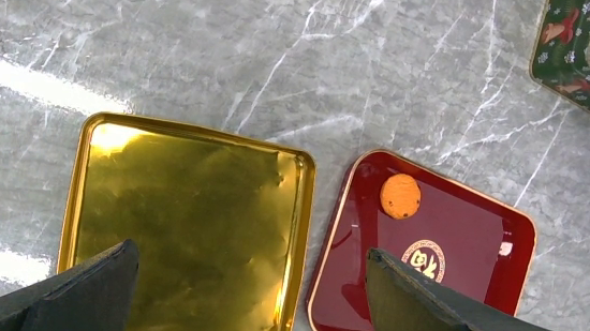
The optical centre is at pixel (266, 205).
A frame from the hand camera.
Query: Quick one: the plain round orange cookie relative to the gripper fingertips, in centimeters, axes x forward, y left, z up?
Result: (22.6, -12.6, 2.9)
